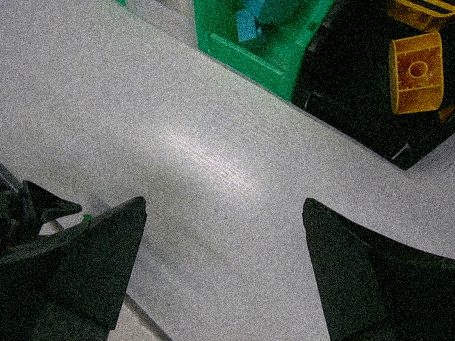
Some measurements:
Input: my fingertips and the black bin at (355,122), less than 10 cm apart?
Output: No.
